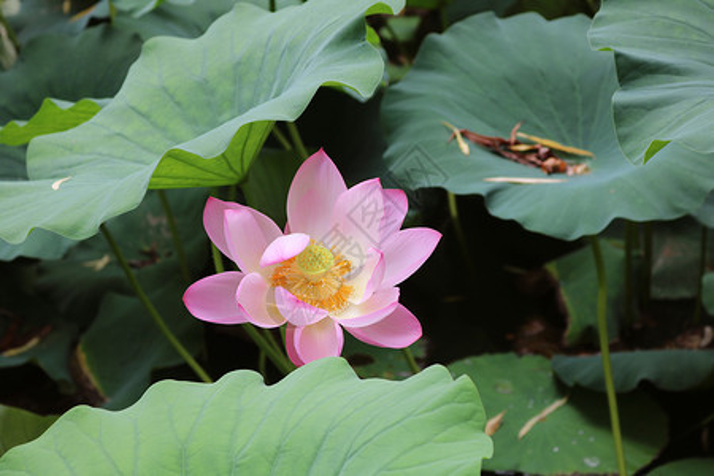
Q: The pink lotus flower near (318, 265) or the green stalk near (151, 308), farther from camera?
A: green stalk
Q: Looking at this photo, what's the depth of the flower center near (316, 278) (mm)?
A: 879
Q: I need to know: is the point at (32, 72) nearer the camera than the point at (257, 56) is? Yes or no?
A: No
